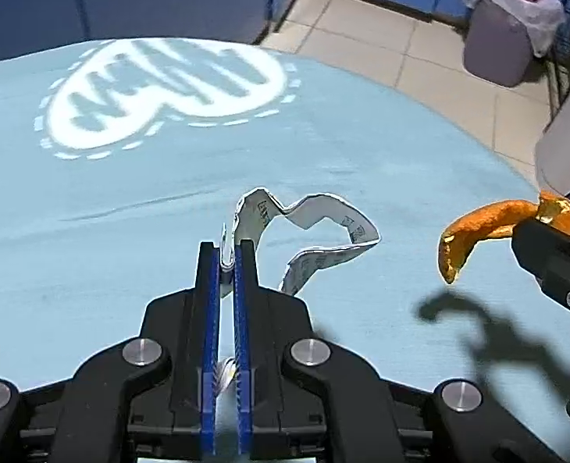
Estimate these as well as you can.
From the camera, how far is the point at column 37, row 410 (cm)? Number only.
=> 7.0
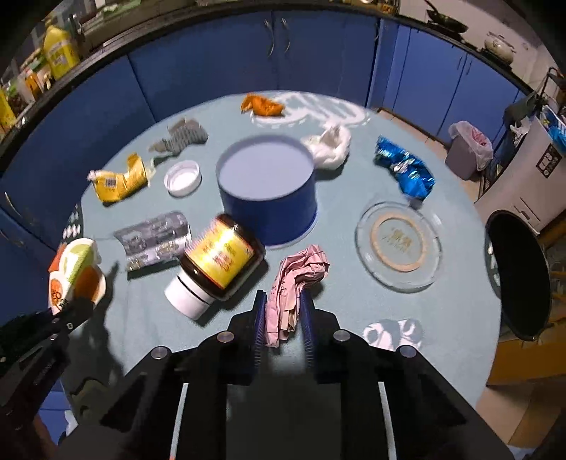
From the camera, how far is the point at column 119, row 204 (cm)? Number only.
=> 20.4
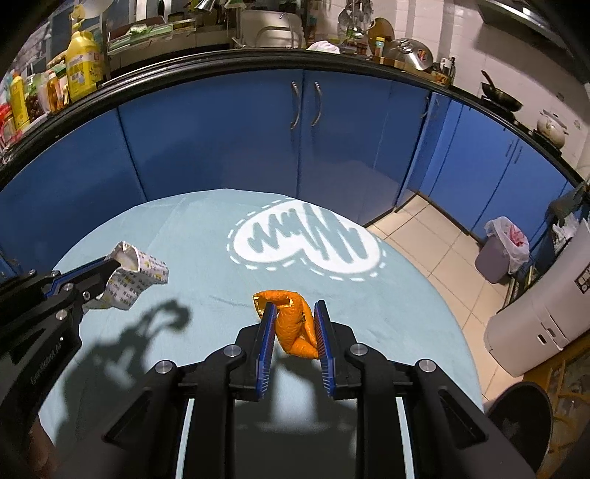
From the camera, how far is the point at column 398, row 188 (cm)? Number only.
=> 110.3
